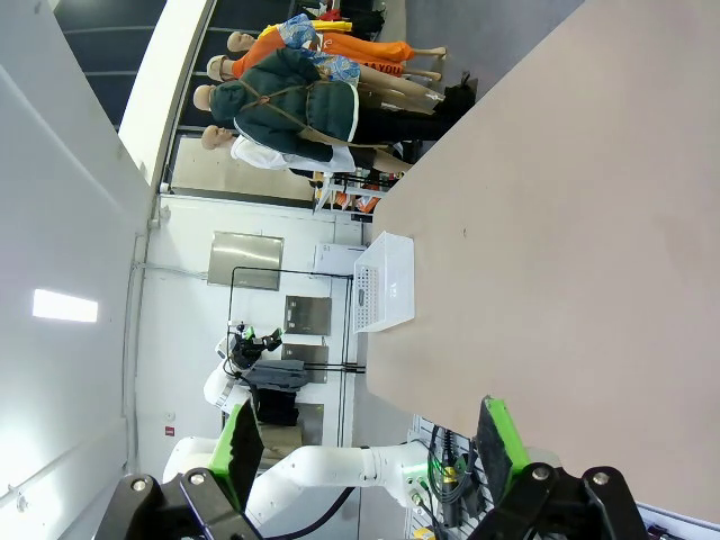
Is it more than 5 meters from the camera to the spot at [336, 92]? Answer yes or no.
no
what depth is the spot at [225, 75] at
Answer in m.
2.03
Give me the direct distance from the spot at [348, 174] to the spot at [446, 487]. Answer in m.
2.63
Looking at this photo, is the spot at [348, 174] or the spot at [494, 170] farther from where the picture was taken?
spot at [348, 174]
Quick one: depth of the spot at [446, 487] (m)?
0.89
i need the depth for the spot at [462, 106]
Answer in m.
2.30
